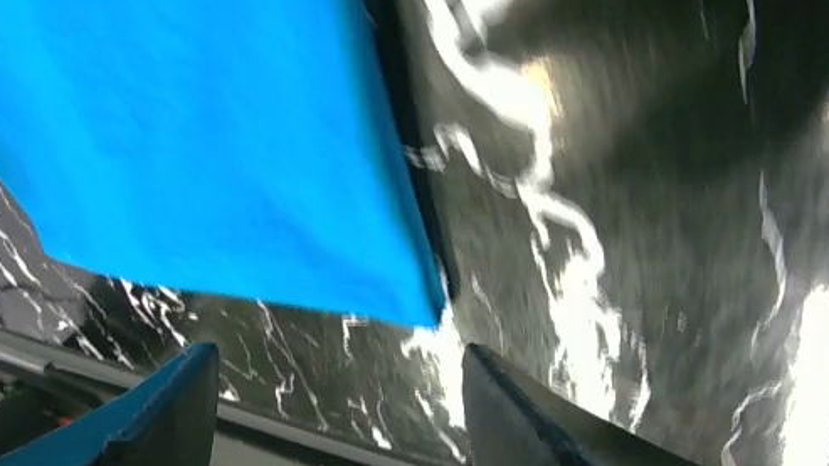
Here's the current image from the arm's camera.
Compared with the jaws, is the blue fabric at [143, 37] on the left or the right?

left

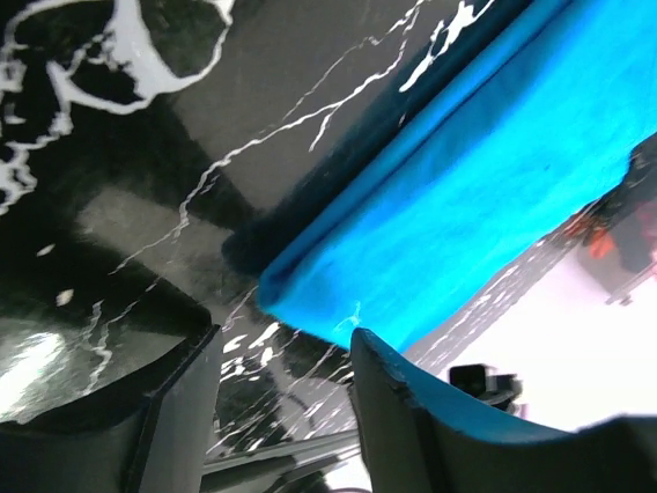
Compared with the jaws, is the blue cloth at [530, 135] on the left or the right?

right

